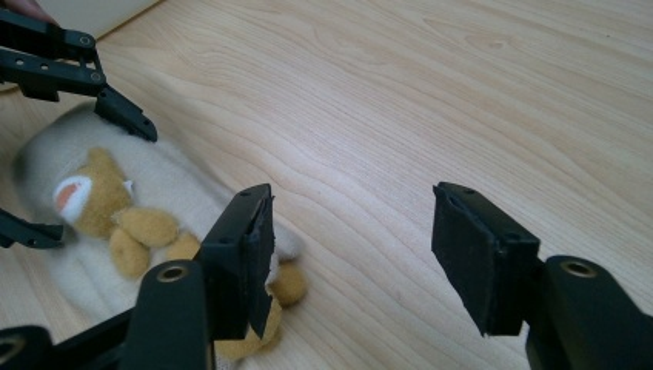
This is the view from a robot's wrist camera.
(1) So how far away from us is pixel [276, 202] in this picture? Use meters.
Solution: Depth: 0.208 meters.
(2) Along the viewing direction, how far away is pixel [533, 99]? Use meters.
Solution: The depth is 0.225 meters.
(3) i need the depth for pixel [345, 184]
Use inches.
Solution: Roughly 8.2 inches.
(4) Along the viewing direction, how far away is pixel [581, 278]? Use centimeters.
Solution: Somewhere near 6.3 centimeters.
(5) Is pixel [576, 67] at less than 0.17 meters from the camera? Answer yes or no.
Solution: No
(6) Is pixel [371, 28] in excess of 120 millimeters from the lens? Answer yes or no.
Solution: Yes
